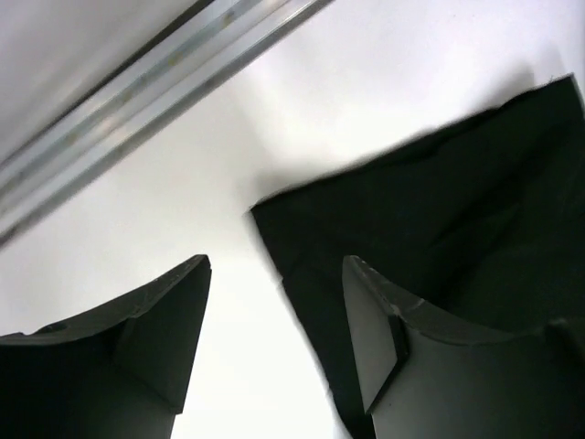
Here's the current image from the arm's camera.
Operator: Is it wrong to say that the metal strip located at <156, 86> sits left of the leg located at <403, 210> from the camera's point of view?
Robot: no
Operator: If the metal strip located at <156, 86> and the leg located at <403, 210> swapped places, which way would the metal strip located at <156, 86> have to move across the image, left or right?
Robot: right
